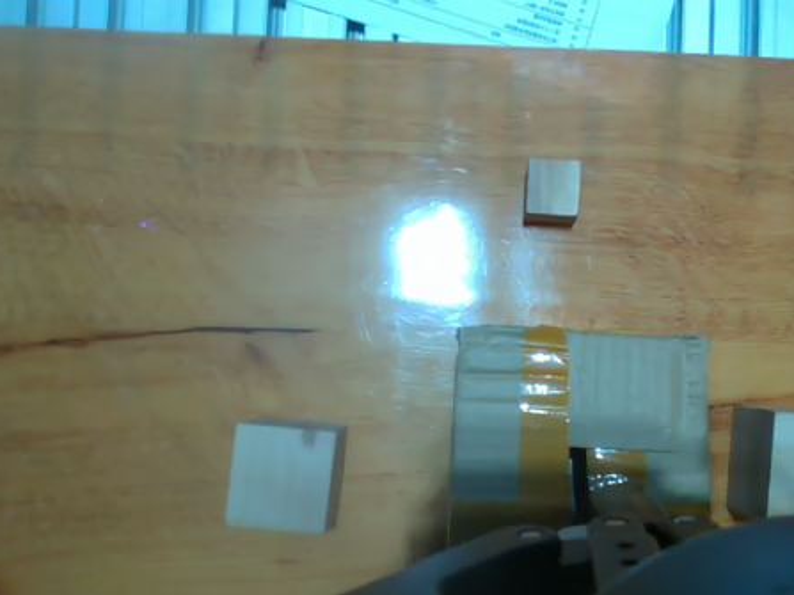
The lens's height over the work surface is 45cm.
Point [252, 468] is 5cm above the work surface.
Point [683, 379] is 11cm above the work surface.
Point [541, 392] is 11cm above the work surface.
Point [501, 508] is 11cm above the work surface.
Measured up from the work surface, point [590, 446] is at 11cm.
